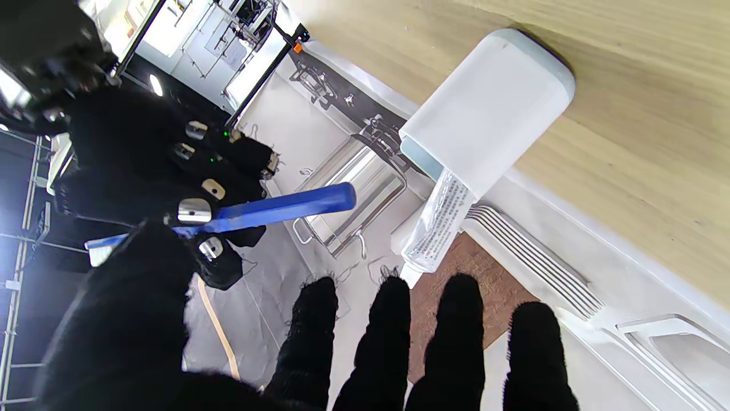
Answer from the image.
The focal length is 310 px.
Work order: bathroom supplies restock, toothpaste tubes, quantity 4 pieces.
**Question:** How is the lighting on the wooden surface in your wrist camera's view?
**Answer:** The wooden surface is brightly and clearly lit.

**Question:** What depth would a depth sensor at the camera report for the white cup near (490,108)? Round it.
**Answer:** Seen from the camera, the white cup near (490,108) lies at a depth of 24 cm.

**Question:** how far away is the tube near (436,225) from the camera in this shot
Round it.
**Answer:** The estimated depth of the tube near (436,225) from the camera is 25 cm.

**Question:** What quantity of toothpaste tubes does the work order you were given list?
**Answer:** 4 pieces

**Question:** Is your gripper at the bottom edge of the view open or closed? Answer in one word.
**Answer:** Open

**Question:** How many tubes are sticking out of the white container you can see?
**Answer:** Just one

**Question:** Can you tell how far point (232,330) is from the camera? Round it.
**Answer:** Seen from the camera, point (232,330) lies at a depth of 80 cm.

